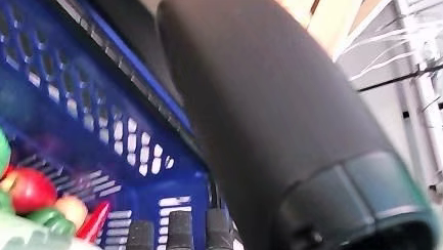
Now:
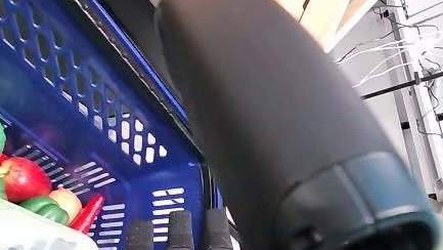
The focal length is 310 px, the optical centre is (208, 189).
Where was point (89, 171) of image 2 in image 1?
[95, 180]
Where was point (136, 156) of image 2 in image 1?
[142, 166]
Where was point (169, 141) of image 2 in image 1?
[176, 153]
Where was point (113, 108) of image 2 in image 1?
[119, 122]
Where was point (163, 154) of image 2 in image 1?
[170, 164]
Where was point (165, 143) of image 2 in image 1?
[172, 155]
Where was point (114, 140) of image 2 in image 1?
[120, 152]
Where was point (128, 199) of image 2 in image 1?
[135, 206]
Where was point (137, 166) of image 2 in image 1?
[144, 176]
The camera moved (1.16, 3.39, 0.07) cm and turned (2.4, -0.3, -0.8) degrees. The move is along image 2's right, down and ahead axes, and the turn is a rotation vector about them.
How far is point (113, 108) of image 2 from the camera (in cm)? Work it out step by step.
Same point in image 1: (119, 122)
Lens distortion: small
With the camera's turn undone = (119, 122) rotated by (-2.4, 0.3, 0.8) degrees = (122, 134)
Shift in y = 134 - 108 = 26 px
Pixels from centre = 134 - 189 = -55 px
Depth = (focal length * move down - pixels from centre * move ahead) / shift = (310 * 3.39 - (-55) * 0.07) / 26 = (1050.9 - (-3.85)) / 26 = 1054.75 / 26 = 40.6 cm
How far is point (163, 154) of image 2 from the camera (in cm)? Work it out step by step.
Same point in image 1: (170, 164)
Lens distortion: small
With the camera's turn undone = (170, 164) rotated by (-2.4, 0.3, 0.8) degrees = (172, 177)
Shift in y = 177 - 154 = 23 px
Pixels from centre = 177 - 189 = -12 px
Depth = (focal length * move down - pixels from centre * move ahead) / shift = (310 * 3.39 - (-12) * 0.07) / 23 = (1050.9 - (-0.84)) / 23 = 1051.74 / 23 = 45.7 cm
